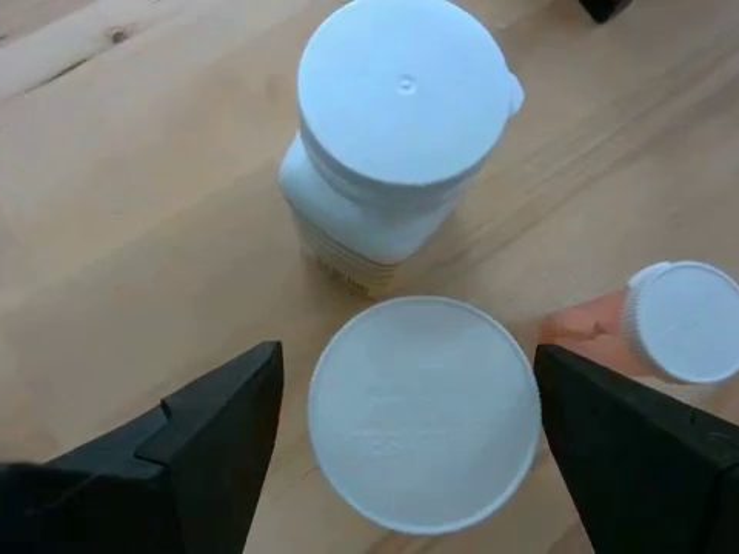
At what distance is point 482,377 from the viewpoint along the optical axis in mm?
94

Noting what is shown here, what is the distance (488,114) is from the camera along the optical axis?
0.299 ft

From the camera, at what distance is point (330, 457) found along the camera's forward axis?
8.9 cm

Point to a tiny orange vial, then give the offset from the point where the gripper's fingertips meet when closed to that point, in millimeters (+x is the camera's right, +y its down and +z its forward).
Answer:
[688,322], offset (56, -10, -6)

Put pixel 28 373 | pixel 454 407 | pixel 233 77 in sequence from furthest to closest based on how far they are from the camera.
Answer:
pixel 233 77
pixel 28 373
pixel 454 407

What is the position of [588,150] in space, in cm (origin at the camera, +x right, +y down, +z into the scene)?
(7.9, -4.6, 17.8)

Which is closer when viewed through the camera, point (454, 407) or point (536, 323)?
point (454, 407)

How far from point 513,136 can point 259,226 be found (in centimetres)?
9.4

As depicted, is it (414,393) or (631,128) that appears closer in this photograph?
(414,393)

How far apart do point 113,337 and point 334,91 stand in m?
0.10

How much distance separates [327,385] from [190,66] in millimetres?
129

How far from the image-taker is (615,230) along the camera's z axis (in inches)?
6.78

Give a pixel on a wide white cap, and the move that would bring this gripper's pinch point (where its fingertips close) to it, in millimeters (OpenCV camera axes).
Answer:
(424,407), offset (-1, 4, -17)

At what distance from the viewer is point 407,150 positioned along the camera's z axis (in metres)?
0.09

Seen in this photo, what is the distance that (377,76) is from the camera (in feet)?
0.30

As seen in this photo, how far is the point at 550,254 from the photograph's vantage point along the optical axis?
168 millimetres

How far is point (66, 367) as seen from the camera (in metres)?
0.14

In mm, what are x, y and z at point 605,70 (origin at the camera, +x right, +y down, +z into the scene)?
(89, -78, 186)

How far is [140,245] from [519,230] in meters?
0.12
